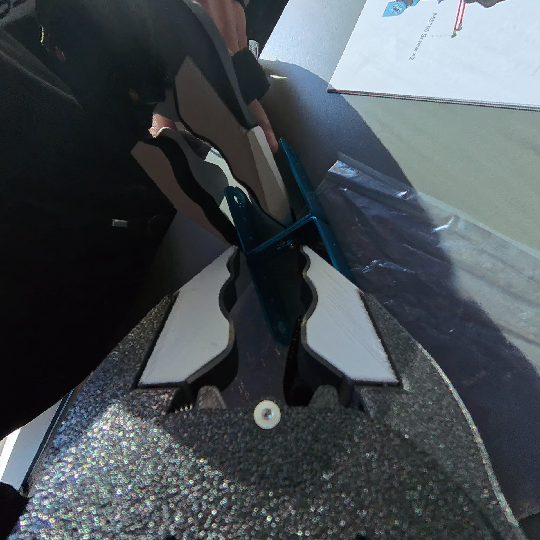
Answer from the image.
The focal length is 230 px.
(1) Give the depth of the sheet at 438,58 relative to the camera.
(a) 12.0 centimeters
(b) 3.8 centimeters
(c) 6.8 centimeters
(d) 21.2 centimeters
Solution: (a)
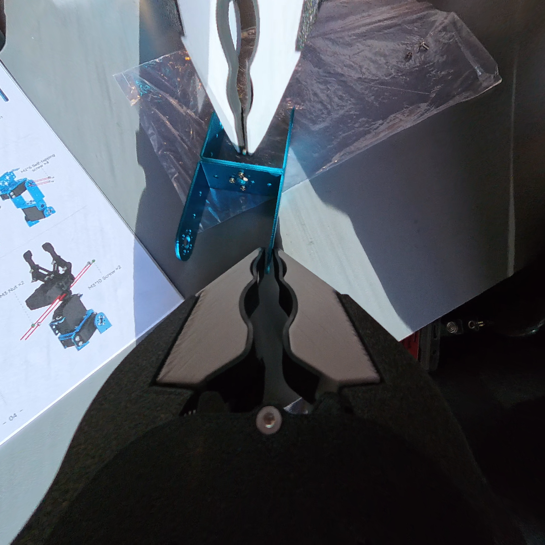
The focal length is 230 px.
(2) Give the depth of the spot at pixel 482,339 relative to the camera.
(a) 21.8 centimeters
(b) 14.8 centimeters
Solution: (b)
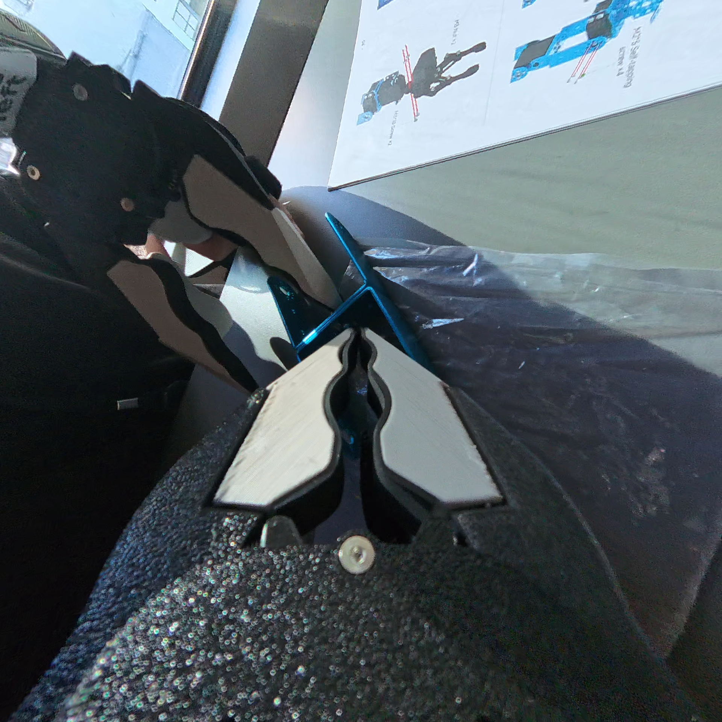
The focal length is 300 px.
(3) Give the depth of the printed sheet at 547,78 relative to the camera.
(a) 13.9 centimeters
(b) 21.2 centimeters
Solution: (a)
